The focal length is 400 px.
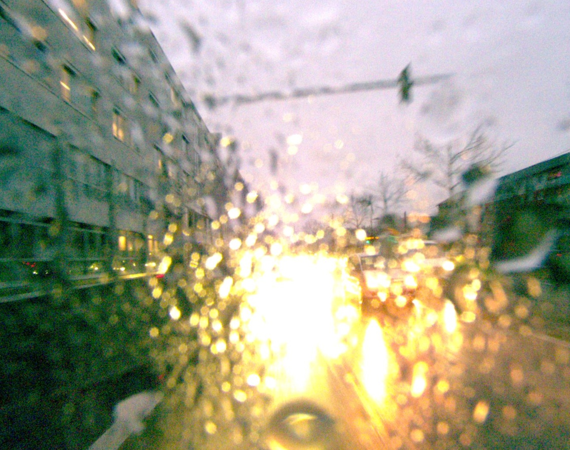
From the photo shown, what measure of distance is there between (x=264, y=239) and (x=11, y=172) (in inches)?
2148

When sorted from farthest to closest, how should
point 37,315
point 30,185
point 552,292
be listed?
point 30,185 > point 552,292 > point 37,315

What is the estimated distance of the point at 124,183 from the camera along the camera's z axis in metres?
25.3

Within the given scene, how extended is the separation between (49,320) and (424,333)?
31.1 ft

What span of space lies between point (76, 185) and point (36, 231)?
3581 mm

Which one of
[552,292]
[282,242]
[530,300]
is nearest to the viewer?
[530,300]

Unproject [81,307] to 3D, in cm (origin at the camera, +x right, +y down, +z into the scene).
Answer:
(-672, 273, 1277)

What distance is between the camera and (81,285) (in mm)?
18303

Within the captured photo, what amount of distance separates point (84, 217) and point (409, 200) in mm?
24132

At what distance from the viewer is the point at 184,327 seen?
382 inches

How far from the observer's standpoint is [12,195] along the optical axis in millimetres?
14092

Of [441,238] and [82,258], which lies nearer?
[82,258]

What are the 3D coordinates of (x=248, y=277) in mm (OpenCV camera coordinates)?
(-2575, 3770, 27423)

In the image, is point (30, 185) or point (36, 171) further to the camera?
point (36, 171)

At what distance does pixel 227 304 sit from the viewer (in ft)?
45.6

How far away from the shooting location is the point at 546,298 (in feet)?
41.4

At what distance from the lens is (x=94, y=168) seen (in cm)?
2375

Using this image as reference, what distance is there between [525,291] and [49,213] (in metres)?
18.6

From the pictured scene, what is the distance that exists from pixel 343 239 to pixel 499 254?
3628 cm

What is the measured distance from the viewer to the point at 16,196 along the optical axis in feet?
47.0

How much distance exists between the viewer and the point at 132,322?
10173mm

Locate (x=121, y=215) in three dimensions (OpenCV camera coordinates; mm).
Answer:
(-9790, -488, 23559)

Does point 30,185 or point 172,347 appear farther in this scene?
point 30,185
